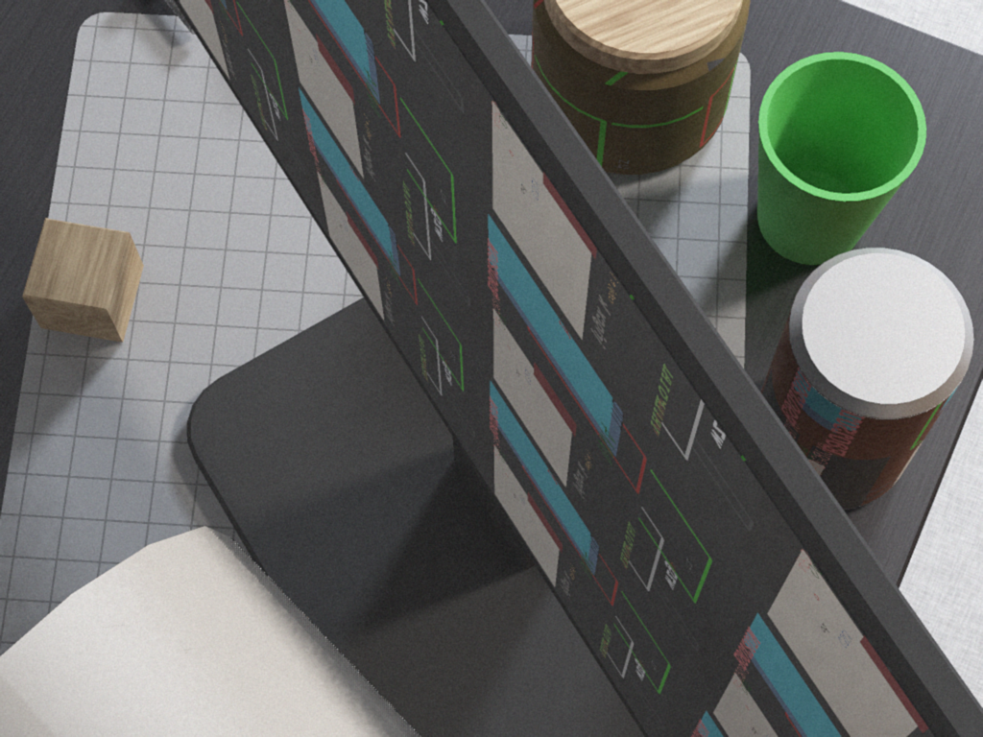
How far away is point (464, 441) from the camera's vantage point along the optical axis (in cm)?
68.6

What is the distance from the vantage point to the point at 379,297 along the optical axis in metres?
0.688

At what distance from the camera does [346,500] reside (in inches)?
31.19

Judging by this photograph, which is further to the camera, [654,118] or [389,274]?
[654,118]

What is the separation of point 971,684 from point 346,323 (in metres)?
0.899

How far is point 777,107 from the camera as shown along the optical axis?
2.589 ft

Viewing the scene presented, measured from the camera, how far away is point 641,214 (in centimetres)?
84.8

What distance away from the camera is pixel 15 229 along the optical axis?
84.7 centimetres

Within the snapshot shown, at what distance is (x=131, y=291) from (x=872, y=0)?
3.657 ft

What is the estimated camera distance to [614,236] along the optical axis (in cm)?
39.4

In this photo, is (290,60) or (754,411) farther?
(290,60)

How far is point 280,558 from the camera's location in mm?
784

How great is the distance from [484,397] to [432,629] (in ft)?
0.632

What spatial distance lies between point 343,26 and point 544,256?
106 millimetres

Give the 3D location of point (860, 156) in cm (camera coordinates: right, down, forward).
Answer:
(15.6, -9.0, 82.6)

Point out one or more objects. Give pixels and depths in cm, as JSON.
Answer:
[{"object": "cup", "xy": [833, 150], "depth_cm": 83.4}, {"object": "can", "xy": [868, 367], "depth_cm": 69.3}]

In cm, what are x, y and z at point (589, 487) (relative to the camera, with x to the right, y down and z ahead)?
(2.7, 3.2, 53.3)

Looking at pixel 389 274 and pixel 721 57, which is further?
pixel 721 57
